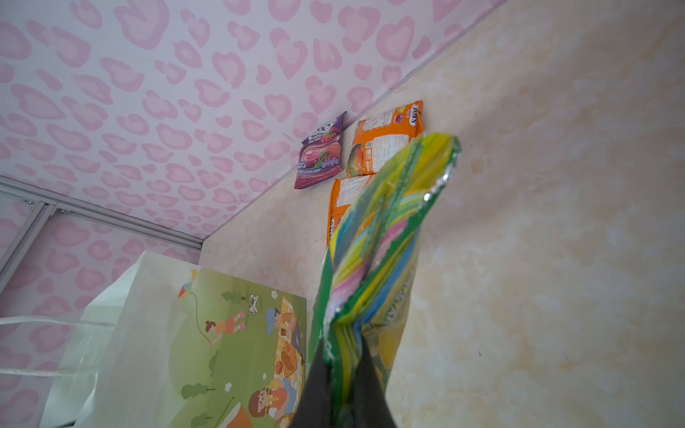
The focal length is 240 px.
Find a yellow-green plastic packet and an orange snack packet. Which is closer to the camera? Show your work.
Yellow-green plastic packet: pixel (398, 205), depth ≈ 8.1 cm
Orange snack packet: pixel (384, 132), depth ≈ 41.0 cm
Comparison: 8.1 < 41.0
Closer: yellow-green plastic packet
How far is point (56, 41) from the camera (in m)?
0.41
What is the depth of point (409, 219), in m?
0.08
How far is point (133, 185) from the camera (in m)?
0.68
